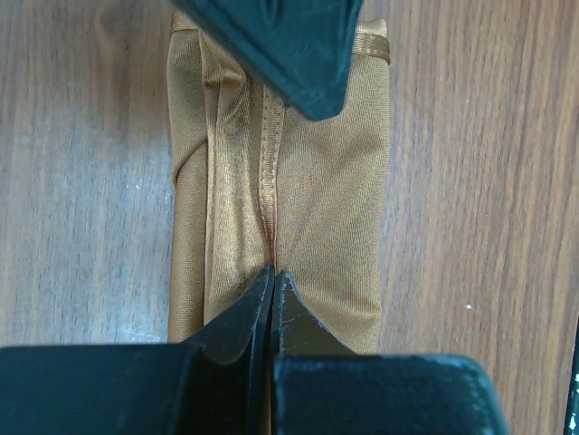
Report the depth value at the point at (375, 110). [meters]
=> Somewhere near 0.152 meters.
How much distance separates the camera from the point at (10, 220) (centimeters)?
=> The camera is 13.6 centimeters from the point at (10, 220).
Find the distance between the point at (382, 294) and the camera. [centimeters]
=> About 16.9 centimeters from the camera.
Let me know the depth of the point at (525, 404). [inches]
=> The camera is 7.4 inches from the point at (525, 404).
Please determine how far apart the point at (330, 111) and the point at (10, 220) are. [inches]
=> It comes to 5.1 inches.
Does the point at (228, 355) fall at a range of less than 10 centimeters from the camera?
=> Yes
